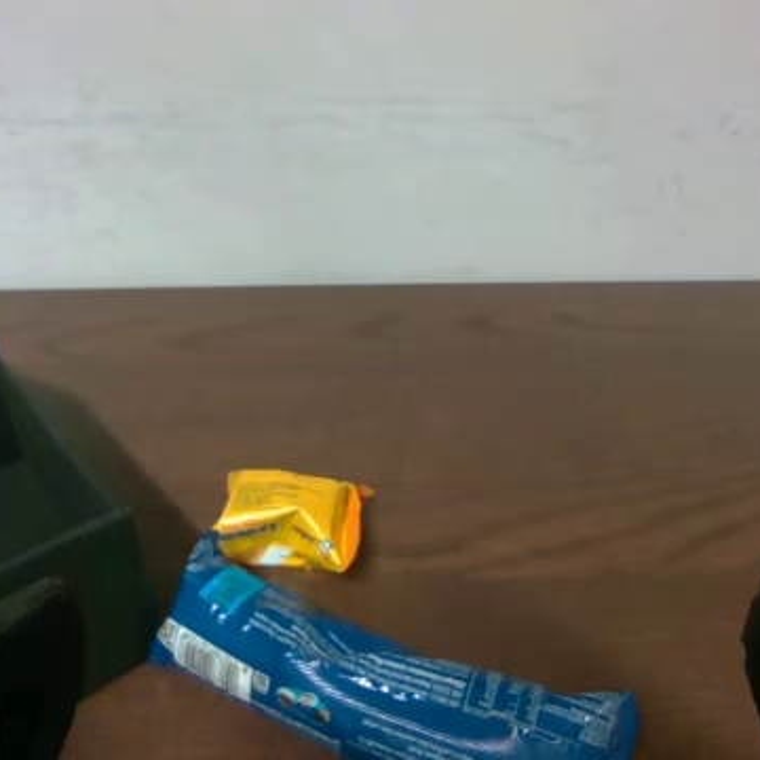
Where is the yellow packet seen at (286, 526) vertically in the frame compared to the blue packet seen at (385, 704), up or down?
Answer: Up
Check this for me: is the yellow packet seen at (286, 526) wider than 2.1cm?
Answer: Yes
